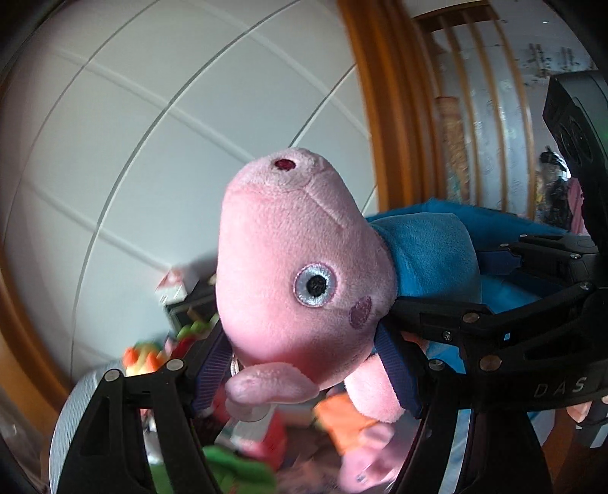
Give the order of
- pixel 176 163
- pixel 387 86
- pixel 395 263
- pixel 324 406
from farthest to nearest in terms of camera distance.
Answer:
pixel 387 86, pixel 176 163, pixel 324 406, pixel 395 263

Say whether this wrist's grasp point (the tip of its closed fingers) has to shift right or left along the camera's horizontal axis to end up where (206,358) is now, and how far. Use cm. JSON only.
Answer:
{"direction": "left", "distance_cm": 3.6}

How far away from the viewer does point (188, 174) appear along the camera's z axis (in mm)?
614

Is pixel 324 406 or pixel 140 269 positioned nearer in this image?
pixel 324 406

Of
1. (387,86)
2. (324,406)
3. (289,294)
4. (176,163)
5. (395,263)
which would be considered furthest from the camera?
(387,86)

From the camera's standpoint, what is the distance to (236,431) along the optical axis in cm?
26.6

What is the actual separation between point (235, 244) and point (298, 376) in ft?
0.171

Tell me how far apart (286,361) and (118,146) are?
76.0 centimetres

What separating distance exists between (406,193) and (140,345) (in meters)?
1.071

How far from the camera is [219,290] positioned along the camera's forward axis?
0.089m

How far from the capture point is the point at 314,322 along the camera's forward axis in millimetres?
80

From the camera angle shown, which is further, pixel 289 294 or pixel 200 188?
pixel 200 188

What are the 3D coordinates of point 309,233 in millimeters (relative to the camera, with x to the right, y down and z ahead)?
(2, -8, 76)

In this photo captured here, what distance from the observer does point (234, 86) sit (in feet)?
1.947

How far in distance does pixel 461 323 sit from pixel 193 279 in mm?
695

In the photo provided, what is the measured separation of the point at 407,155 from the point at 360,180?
0.238 meters

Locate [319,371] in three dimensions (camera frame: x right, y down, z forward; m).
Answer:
(0.006, 0.045, 0.083)

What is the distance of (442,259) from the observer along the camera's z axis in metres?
0.099

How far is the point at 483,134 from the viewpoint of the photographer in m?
1.054

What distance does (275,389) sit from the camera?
6.9 cm

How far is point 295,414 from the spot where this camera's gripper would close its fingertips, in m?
0.353

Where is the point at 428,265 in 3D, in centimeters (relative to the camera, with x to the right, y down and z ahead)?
(5.8, 0.4, 9.8)

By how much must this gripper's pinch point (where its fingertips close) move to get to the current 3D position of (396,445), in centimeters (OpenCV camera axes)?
(13.8, 24.4, 10.9)

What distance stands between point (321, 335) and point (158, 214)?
69.5 centimetres

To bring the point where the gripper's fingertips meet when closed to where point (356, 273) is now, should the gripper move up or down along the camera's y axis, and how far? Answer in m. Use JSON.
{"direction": "up", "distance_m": 0.029}

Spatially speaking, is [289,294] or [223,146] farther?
[223,146]

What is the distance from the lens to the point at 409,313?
0.295 feet
